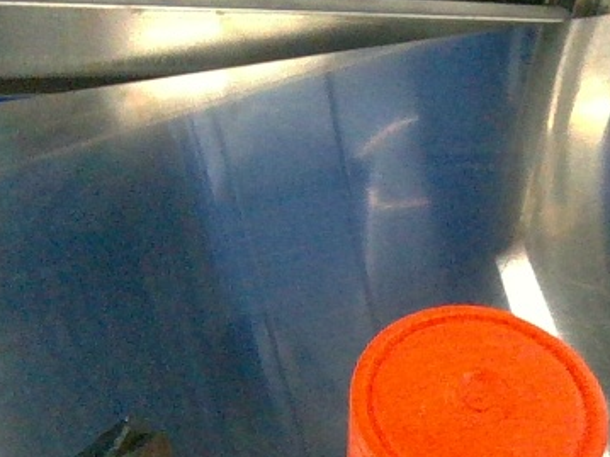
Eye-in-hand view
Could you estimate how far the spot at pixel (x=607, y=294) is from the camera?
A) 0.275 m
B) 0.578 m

A)

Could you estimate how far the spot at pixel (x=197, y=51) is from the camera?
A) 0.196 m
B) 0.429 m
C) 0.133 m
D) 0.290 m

B)

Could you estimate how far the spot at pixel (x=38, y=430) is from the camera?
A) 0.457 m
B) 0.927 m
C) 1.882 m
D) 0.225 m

D)

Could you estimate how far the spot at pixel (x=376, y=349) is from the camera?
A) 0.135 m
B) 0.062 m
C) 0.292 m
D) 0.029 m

A)

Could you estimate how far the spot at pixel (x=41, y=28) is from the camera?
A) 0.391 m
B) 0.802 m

A)

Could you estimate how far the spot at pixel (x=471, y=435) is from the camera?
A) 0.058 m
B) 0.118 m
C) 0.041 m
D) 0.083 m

B)

